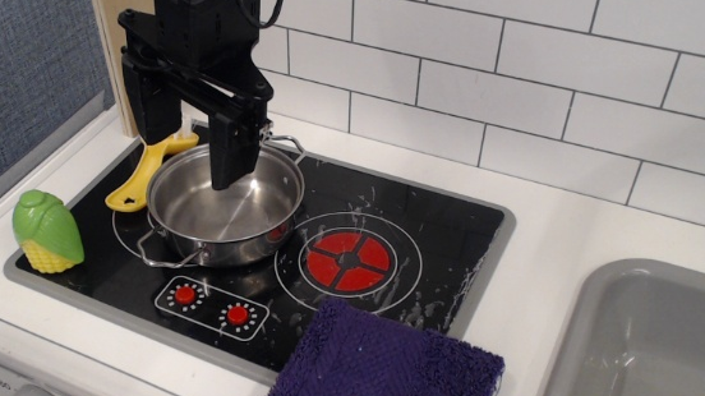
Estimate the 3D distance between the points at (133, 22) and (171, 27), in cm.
4.4
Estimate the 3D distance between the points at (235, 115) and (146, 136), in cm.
8.0
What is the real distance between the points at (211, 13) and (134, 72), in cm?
6.3
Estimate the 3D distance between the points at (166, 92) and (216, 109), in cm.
5.4
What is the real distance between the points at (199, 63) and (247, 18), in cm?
3.4
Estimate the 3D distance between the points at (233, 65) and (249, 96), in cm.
2.6
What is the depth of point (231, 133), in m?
0.375
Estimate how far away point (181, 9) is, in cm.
35.4
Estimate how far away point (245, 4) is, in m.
0.375
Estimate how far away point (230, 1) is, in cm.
36.5
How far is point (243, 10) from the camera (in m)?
0.376
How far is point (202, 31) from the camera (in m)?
0.361
